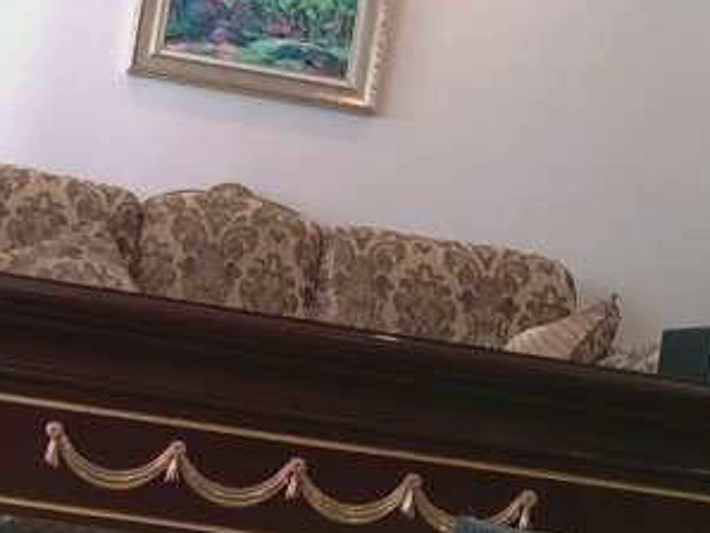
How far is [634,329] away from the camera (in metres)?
3.172

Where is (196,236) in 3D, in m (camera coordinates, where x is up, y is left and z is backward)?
(0.085, 0.449, -2.621)

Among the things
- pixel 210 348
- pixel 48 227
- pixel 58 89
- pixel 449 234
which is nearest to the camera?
pixel 210 348

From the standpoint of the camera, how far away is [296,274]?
2.674m

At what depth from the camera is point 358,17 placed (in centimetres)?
309.6

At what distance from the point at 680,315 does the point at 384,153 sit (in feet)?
3.552

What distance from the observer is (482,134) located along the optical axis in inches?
124.33

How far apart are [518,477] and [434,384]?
0.395 feet

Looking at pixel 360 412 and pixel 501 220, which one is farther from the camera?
pixel 501 220

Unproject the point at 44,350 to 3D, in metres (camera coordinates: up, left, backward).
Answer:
(-0.074, 0.273, -0.791)

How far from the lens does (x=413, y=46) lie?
10.292 ft

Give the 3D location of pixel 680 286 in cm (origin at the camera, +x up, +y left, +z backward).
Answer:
(-7.2, -103.8, -324.4)

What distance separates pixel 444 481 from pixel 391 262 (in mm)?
1867

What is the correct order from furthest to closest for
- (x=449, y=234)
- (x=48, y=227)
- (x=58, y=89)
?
1. (x=449, y=234)
2. (x=58, y=89)
3. (x=48, y=227)

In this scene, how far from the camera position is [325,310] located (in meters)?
2.615

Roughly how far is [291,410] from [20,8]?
243.6 centimetres

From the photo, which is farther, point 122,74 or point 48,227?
point 122,74

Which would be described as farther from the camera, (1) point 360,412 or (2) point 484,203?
(2) point 484,203

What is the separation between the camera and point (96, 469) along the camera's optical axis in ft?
2.620

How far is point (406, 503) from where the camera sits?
0.862 meters

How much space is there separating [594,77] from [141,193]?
153.2 centimetres

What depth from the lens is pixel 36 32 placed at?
9.377ft

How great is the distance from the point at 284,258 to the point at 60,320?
6.209 ft
